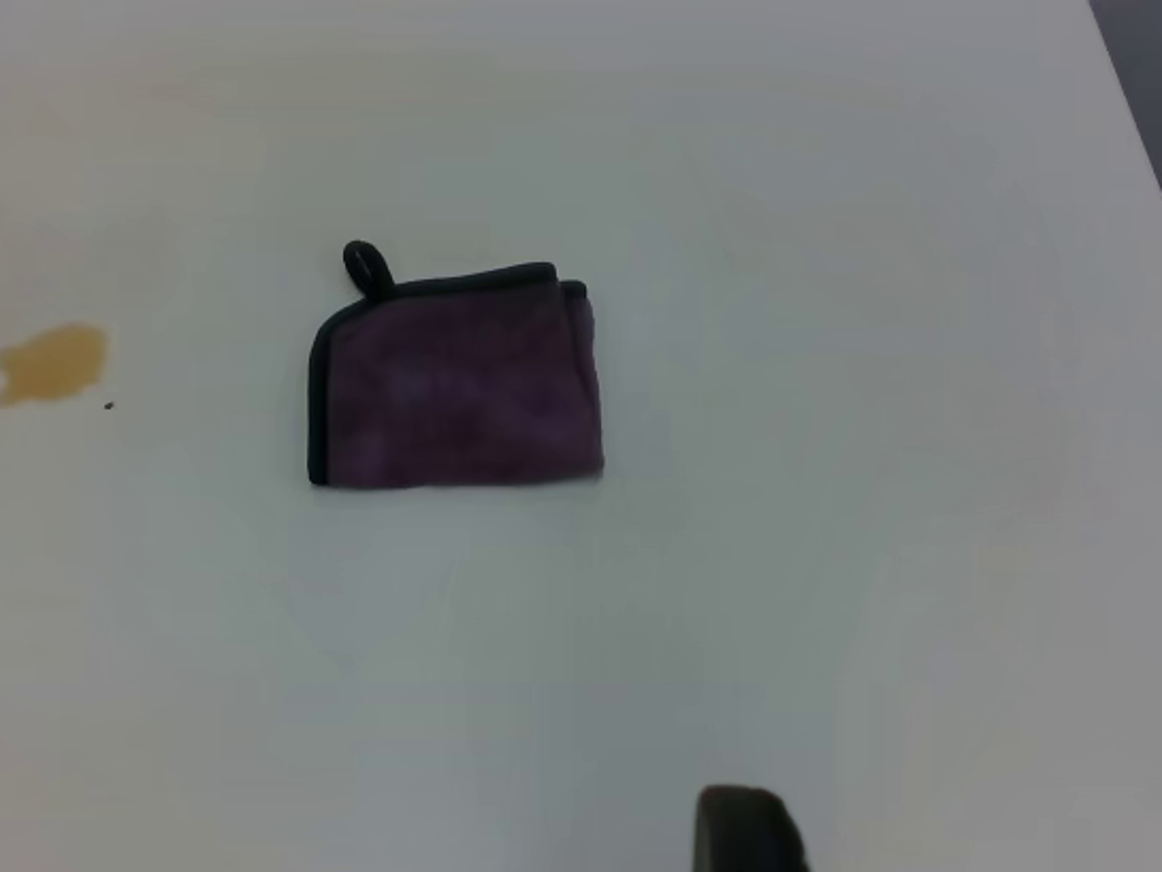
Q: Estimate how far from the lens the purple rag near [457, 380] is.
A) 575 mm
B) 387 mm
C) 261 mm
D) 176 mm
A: A
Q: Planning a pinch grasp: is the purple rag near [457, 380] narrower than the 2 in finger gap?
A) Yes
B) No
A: B
